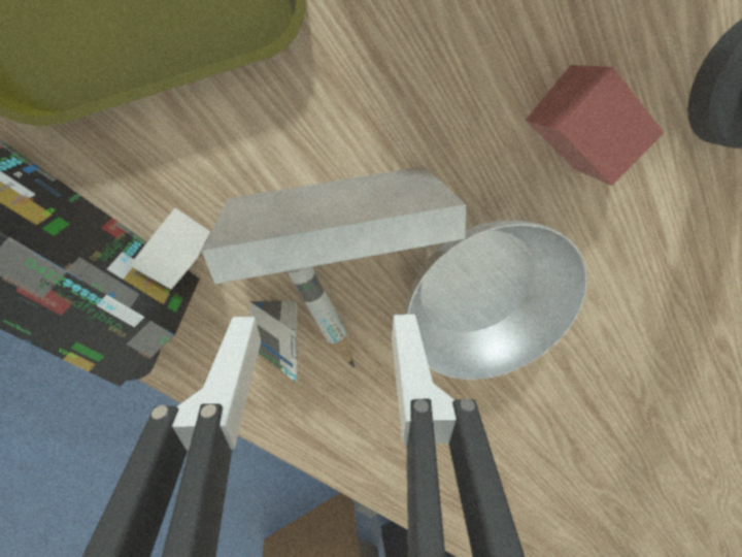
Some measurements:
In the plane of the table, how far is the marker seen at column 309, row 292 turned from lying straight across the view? 70°
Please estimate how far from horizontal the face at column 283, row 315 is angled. 90°
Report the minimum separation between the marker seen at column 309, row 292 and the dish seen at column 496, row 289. 5.5 centimeters
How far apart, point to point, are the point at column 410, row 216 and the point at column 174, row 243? 14.3 centimeters
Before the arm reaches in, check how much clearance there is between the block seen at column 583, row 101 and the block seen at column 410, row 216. 7.6 centimeters
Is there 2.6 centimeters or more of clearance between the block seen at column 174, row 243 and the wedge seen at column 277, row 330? Yes
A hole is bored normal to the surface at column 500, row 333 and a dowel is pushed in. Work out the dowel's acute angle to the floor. 40°
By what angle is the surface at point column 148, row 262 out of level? 0°
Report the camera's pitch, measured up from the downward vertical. 32°
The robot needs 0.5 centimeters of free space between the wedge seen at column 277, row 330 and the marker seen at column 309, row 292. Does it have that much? Yes
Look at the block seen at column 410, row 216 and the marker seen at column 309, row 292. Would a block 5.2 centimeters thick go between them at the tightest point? No
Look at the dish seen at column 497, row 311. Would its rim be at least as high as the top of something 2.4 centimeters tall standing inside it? Yes
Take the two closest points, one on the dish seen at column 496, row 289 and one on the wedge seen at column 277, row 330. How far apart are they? 8.2 centimeters
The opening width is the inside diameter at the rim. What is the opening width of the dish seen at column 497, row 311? 14.1 centimeters
